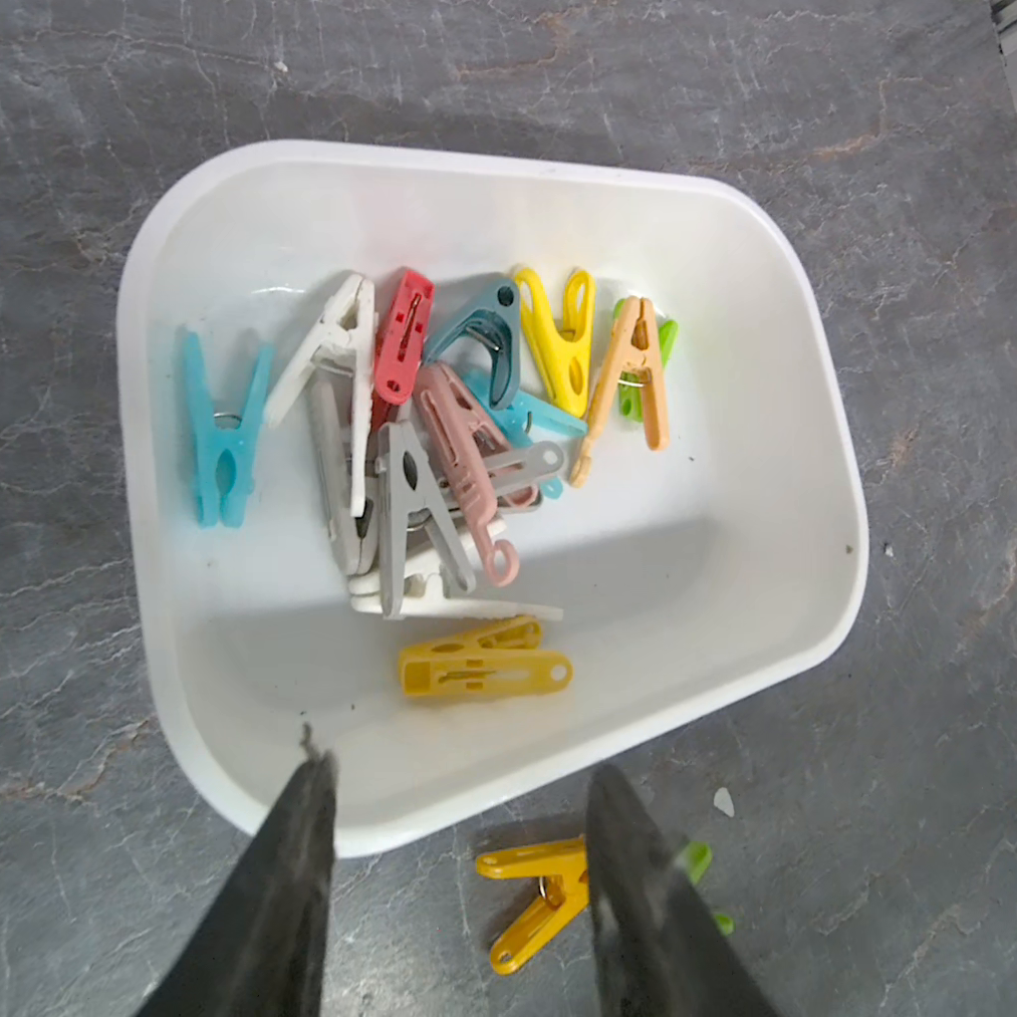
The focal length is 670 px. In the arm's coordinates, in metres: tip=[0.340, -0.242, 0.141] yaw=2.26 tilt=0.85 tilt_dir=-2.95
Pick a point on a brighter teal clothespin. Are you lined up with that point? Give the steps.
Brighter teal clothespin: pixel (228, 447)
Going straight down, the gripper lands at: (258, 689)
Offset right in the picture ≈ -0.016 m
Offset up in the picture ≈ 0.066 m
Picture right, in the arm's axes = (cos(yaw), sin(yaw)) = (cos(2.26), sin(2.26)) = (-0.636, 0.772)
Picture up, in the arm's axes = (-sin(yaw), cos(yaw)) = (-0.772, -0.636)
Move = offset right * picture right + offset up * picture up = -0.016 * (-0.636, 0.772) + 0.066 * (-0.772, -0.636) = (-0.041, -0.054) m
New position = tip + move = (0.340, -0.242) + (-0.041, -0.054) = (0.299, -0.296) m
Distance to move = sqrt((-0.041)^2 + (-0.054)^2) = 0.068 m
Lined up (within 0.02 m)? 0.068 >= 0.02, so no
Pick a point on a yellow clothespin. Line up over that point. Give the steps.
Yellow clothespin: pixel (562, 346)
Going straight down, the gripper lands at: (258, 689)
Offset right in the picture ≈ 0.104 m
Offset up in the picture ≈ 0.112 m
Picture right, in the arm's axes = (cos(yaw), sin(yaw)) = (cos(2.26), sin(2.26)) = (-0.636, 0.772)
Picture up, in the arm's axes = (-sin(yaw), cos(yaw)) = (-0.772, -0.636)
Move = offset right * picture right + offset up * picture up = 0.104 * (-0.636, 0.772) + 0.112 * (-0.772, -0.636) = (-0.153, 0.009) m
New position = tip + move = (0.340, -0.242) + (-0.153, 0.009) = (0.187, -0.233) m
Distance to move = sqrt((-0.153)^2 + 0.009^2) = 0.153 m
Already lined up (within 0.02 m)? 0.153 >= 0.02, so no
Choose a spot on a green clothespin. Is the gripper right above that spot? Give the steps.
Green clothespin: pixel (696, 856)
Going straight down, the gripper lands at: (258, 689)
Offset right in the picture ≈ 0.171 m
Offset up in the picture ≈ -0.067 m
Picture right, in the arm's axes = (cos(yaw), sin(yaw)) = (cos(2.26), sin(2.26)) = (-0.636, 0.772)
Picture up, in the arm's axes = (-sin(yaw), cos(yaw)) = (-0.772, -0.636)
Move = offset right * picture right + offset up * picture up = 0.171 * (-0.636, 0.772) + (-0.067) * (-0.772, -0.636) = (-0.057, 0.175) m
New position = tip + move = (0.340, -0.242) + (-0.057, 0.175) = (0.283, -0.067) m
Distance to move = sqrt((-0.057)^2 + 0.175^2) = 0.184 m
Lined up (within 0.02 m)? 0.184 >= 0.02, so no
